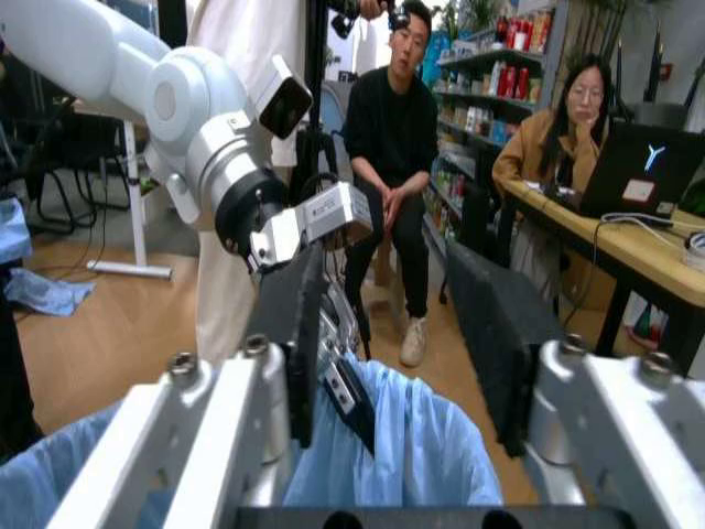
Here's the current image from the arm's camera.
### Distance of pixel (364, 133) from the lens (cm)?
185.8cm.

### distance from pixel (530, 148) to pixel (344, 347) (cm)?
I'd say 179.5cm.

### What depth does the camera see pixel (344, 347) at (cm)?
Its depth is about 26.2cm.

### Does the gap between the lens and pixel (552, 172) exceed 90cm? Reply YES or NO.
YES

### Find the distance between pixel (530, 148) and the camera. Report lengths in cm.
I'd estimate 174.7cm.

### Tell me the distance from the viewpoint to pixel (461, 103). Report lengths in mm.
Roughly 3268mm from the viewpoint.

